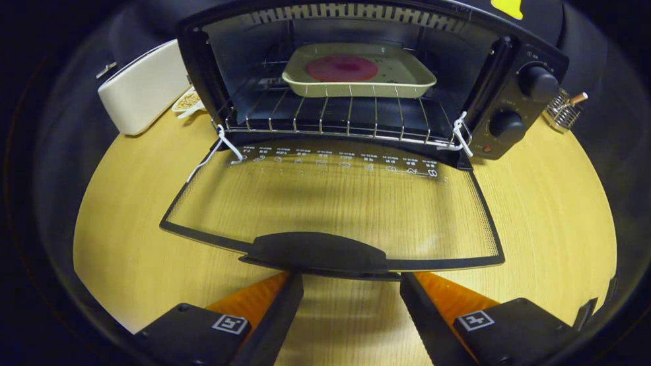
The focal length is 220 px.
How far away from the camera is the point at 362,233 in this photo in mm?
185

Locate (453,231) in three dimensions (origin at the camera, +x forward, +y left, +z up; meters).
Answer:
(0.179, -0.124, -0.054)

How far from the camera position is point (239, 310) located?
0.287 feet

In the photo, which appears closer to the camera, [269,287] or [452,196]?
[269,287]

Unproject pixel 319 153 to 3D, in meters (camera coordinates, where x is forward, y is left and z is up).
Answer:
(0.238, 0.007, 0.038)

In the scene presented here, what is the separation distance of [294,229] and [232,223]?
66 mm

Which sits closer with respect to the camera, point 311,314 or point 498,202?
point 311,314

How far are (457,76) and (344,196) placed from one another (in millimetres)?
196

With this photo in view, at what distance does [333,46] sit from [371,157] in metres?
0.20

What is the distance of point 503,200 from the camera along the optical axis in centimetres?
19.6

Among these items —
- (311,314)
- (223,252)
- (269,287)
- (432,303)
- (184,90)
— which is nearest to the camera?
(432,303)

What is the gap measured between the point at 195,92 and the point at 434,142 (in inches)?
16.07

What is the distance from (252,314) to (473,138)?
24.7 centimetres

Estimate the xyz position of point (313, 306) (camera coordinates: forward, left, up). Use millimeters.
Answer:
(150, 12, -116)

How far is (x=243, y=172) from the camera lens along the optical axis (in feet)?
0.76

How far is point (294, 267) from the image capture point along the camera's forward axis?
143 millimetres

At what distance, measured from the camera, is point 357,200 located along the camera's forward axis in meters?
0.20

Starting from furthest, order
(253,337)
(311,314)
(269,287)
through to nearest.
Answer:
(311,314) > (269,287) > (253,337)

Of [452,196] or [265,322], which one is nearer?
[265,322]

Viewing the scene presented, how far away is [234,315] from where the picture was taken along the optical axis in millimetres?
81

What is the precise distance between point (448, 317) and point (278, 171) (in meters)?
0.21

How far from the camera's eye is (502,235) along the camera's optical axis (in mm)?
173

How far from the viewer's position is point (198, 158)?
0.25 m
